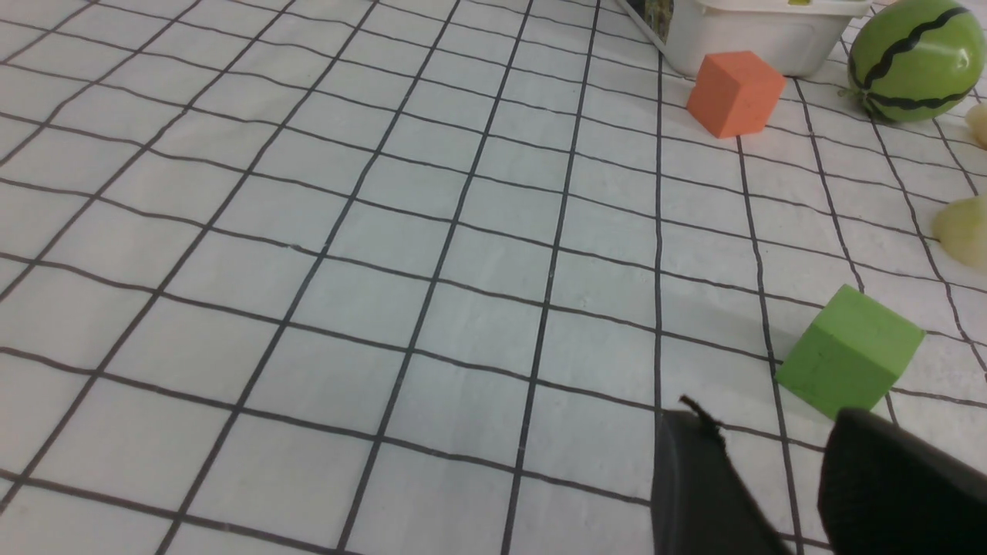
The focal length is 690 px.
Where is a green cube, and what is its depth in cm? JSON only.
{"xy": [848, 350], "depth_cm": 25.6}
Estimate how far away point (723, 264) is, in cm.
33.3
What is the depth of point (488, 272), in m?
0.299
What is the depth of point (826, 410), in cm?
27.2
